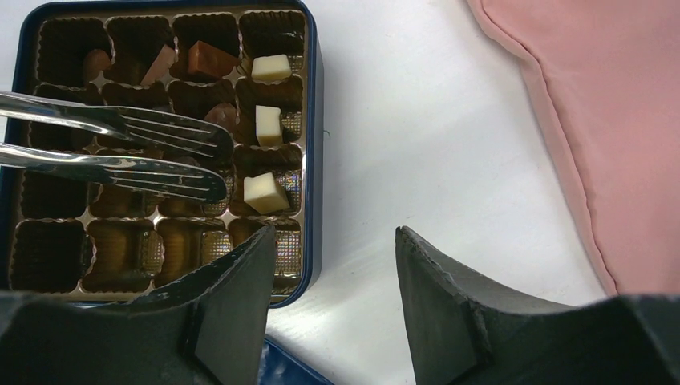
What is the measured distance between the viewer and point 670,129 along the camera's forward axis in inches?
8.62

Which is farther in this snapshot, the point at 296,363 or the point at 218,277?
the point at 296,363

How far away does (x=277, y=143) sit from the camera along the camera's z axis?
0.222 metres

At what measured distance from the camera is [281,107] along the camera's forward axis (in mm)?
229

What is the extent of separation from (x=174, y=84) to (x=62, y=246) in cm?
13.2

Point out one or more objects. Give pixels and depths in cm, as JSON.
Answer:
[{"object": "white square", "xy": [265, 192], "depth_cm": 21.0}]

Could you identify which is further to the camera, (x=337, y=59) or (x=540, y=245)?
(x=337, y=59)

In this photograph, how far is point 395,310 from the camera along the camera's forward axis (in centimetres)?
23.5

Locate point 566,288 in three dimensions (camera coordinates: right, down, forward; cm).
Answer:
(15.3, 6.3, 23.0)

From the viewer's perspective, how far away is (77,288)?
0.634ft

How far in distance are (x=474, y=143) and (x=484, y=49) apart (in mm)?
73

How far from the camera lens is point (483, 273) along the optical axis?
0.771 ft

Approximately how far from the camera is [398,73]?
0.846 feet

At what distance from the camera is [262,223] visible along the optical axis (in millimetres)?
210

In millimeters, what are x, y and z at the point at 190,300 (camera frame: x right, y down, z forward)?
(-30, 22, 71)

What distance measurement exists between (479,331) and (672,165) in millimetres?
245

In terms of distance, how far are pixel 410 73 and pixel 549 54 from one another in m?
0.092
